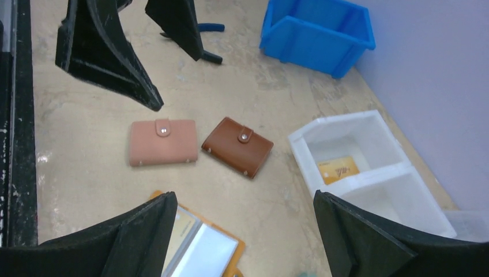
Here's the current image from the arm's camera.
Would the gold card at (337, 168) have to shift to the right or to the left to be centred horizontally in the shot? left
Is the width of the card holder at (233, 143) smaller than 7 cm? No.
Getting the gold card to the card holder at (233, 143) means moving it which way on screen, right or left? left
